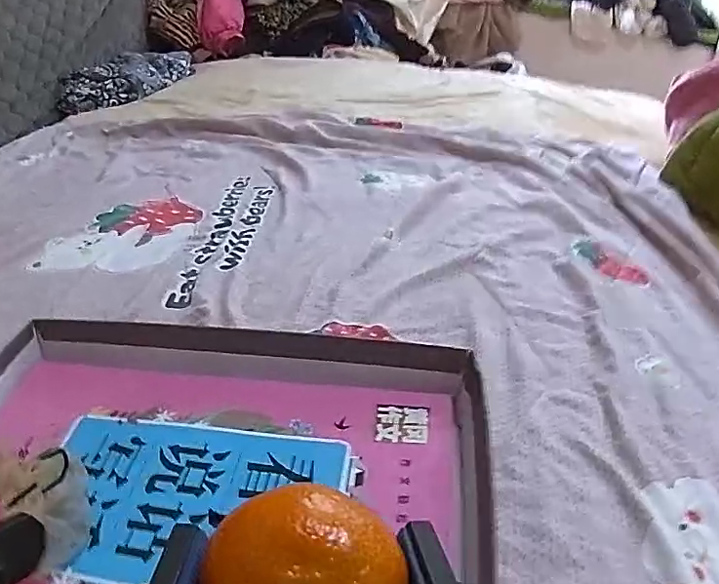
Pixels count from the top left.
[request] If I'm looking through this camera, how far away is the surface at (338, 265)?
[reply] 502mm
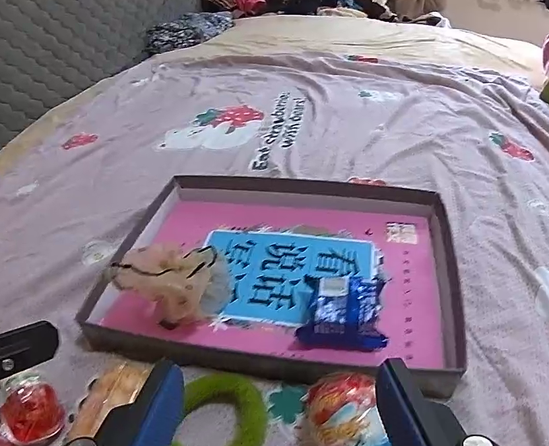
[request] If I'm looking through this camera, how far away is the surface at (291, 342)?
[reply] 302mm
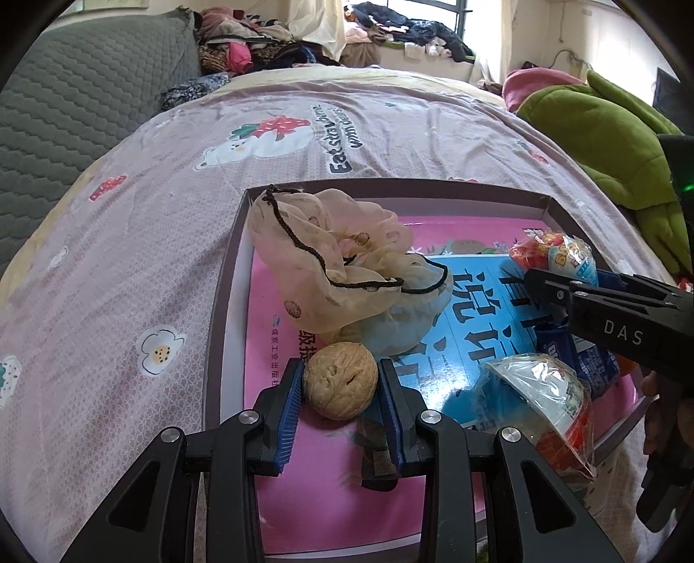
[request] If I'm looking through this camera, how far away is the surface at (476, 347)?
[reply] 139mm
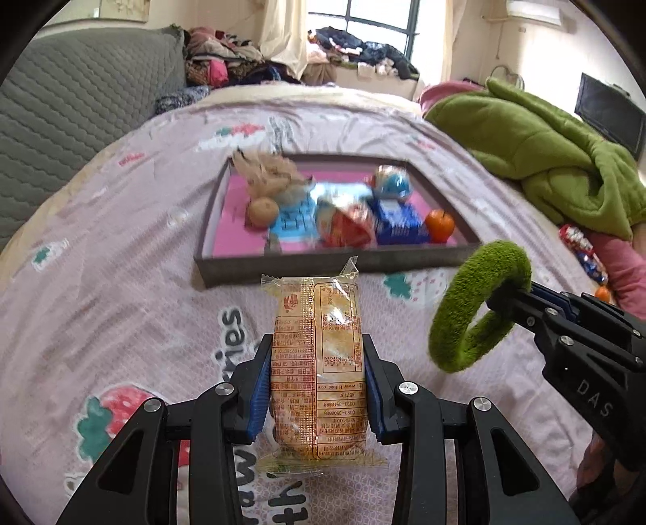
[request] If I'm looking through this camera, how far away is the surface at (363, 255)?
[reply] 216mm
